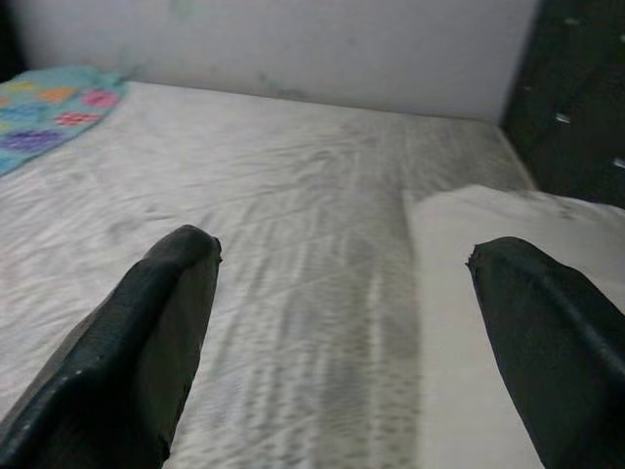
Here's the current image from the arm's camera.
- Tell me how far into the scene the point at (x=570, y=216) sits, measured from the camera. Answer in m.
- Roughly 0.595 m.
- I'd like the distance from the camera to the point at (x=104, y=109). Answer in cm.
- Roughly 125.0 cm.
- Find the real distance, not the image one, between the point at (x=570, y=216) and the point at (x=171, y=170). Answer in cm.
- Roughly 82.2 cm.
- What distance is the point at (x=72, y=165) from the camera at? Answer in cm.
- Roughly 95.0 cm.
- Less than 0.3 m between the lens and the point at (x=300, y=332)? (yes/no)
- No.
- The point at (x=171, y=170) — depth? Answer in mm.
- Roughly 959 mm.
